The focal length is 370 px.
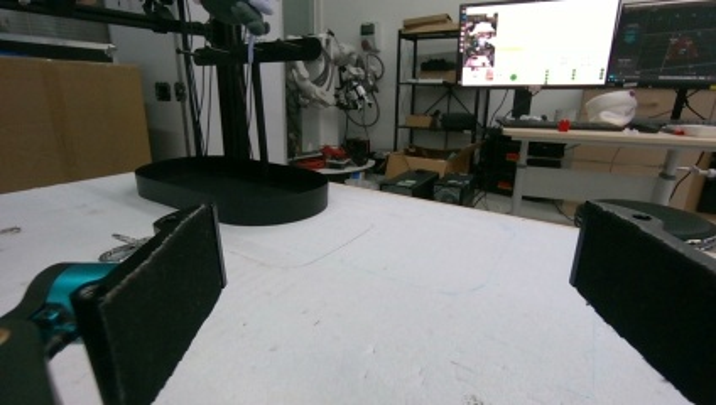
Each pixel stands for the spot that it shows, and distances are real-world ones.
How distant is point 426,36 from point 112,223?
9.819 feet

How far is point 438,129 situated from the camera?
308.3cm

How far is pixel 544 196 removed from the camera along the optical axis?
1761 mm

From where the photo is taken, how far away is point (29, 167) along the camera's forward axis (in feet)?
4.86

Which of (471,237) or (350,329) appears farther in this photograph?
(471,237)

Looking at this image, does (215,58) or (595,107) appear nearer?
(215,58)

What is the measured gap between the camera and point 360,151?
3.29m

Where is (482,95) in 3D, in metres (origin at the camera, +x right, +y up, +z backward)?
(1.005, 0.864, -2.967)

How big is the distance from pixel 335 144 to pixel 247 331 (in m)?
3.13

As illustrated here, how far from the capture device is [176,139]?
7.018ft

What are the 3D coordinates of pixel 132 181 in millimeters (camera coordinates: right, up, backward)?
(-348, 32, -563)

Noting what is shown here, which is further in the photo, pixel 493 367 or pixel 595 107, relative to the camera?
pixel 595 107

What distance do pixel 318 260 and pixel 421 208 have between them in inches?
7.07

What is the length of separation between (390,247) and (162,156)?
227.2 cm

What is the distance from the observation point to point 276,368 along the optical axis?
192mm

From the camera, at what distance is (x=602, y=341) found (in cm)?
21.5

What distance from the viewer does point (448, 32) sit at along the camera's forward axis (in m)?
2.80

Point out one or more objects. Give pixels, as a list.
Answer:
- tray (233, 198)
